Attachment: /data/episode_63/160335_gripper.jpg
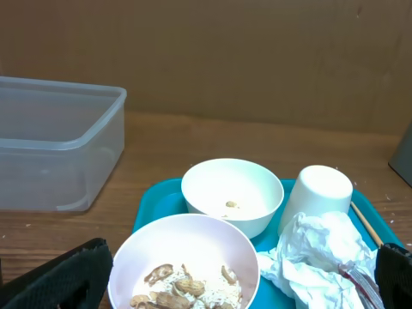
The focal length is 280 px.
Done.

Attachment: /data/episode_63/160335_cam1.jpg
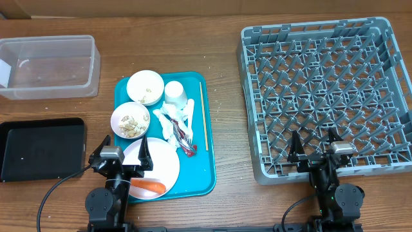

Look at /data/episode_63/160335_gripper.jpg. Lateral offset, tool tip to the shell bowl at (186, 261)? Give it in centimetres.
5.7 centimeters left.
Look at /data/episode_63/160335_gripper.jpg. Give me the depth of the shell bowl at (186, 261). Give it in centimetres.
27.0 centimeters.
